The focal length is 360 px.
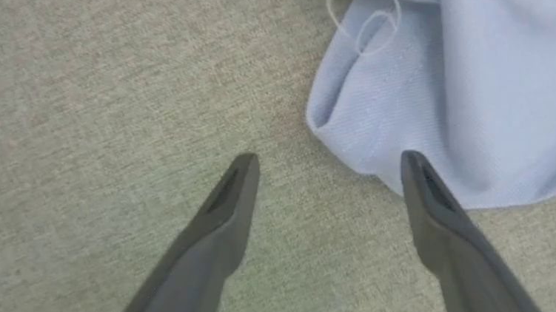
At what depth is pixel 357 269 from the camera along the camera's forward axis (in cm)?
12.4

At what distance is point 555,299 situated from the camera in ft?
0.419

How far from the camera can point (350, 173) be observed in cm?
11.8

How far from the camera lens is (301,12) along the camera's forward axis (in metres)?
0.112

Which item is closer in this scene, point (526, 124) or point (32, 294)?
point (526, 124)

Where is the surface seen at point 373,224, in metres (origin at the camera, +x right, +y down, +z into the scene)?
(0.032, 0.023, 0.121)

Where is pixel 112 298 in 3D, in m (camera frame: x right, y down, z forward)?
(-0.055, 0.048, 0.128)

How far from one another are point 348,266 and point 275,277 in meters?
0.025

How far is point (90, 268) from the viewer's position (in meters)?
0.127

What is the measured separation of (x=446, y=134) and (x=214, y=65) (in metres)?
0.078

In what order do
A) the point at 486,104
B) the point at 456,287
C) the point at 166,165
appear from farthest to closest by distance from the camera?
1. the point at 166,165
2. the point at 486,104
3. the point at 456,287

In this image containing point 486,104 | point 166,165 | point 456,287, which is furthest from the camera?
point 166,165

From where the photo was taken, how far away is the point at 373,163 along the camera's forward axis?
115mm

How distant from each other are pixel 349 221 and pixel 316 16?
0.224 feet

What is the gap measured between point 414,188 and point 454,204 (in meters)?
0.011

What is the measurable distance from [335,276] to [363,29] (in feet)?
0.272

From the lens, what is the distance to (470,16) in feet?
0.303

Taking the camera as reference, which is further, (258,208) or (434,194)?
(258,208)

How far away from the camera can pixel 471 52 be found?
0.096m

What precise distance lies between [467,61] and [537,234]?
73mm

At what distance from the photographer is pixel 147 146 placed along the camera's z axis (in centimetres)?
12.0

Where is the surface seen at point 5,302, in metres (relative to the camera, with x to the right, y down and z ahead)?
(-0.092, 0.050, 0.130)

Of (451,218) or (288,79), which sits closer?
(451,218)
